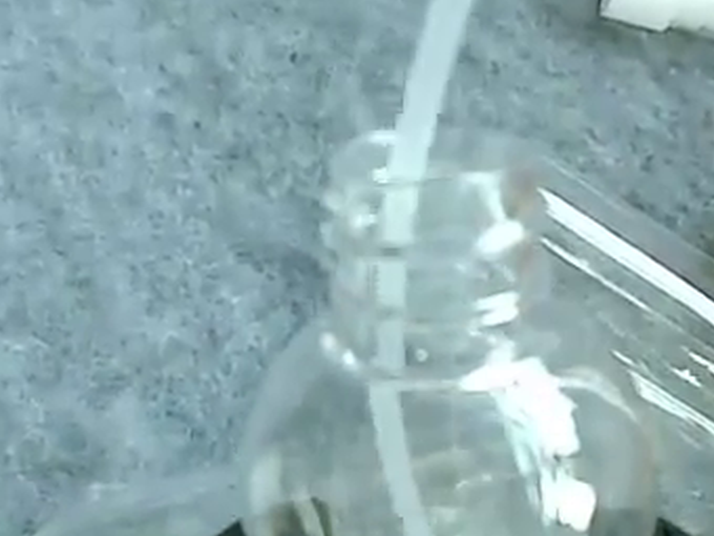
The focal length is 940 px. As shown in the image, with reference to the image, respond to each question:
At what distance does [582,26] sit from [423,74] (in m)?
0.04

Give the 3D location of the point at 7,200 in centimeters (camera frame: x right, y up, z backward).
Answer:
(-7.6, 1.4, -22.5)

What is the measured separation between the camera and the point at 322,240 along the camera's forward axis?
0.22 meters

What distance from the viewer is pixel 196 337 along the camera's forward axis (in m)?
0.21

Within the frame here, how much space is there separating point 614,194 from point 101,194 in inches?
4.65

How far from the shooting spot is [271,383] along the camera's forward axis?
20.9 centimetres

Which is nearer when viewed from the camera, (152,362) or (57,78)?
(152,362)

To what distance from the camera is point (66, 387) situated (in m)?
0.21

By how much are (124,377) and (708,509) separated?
12.9cm

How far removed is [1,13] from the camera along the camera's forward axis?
242 mm

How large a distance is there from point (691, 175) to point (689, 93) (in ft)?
0.07

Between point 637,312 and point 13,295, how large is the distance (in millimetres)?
135

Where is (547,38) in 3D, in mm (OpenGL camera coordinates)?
(48, 58, -241)

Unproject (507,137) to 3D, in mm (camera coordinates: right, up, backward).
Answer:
(36, 32, -231)

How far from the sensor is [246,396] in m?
0.21

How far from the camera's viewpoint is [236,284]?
217 mm

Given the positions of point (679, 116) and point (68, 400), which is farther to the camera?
point (679, 116)

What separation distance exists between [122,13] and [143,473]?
11.1cm

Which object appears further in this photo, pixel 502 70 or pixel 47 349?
pixel 502 70

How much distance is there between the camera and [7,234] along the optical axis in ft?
0.73

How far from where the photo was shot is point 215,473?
20.2 cm
